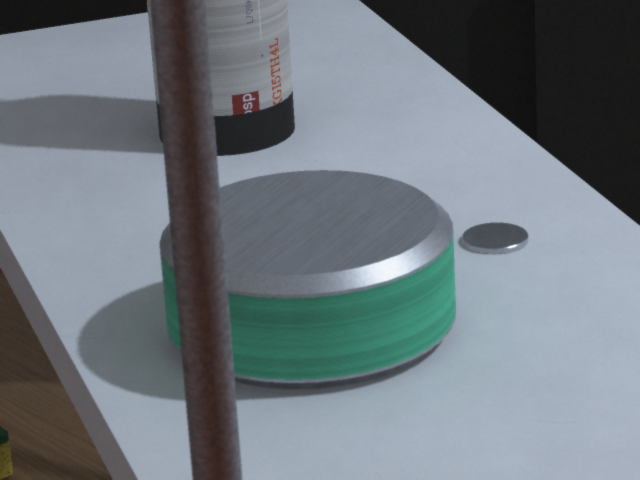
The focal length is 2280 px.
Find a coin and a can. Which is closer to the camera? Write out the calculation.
Coin: pixel (495, 238), depth ~ 72.0 cm
Can: pixel (329, 277), depth ~ 62.3 cm
Depths: 62.3 < 72.0
Closer: can
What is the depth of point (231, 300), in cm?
62.7
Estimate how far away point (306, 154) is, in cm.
80.2
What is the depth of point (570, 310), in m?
0.674
